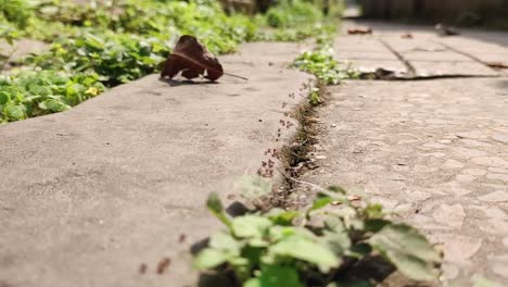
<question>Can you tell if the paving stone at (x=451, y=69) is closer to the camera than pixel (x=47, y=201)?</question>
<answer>No.</answer>
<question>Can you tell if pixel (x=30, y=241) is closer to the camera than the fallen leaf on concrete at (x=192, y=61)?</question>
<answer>Yes.</answer>
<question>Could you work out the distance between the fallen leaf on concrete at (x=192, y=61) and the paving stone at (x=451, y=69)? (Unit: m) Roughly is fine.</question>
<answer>About 0.43 m.</answer>
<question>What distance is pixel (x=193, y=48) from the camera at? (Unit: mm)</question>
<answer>About 1014 mm.</answer>
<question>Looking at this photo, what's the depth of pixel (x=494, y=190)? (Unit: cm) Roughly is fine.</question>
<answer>About 68 cm.</answer>
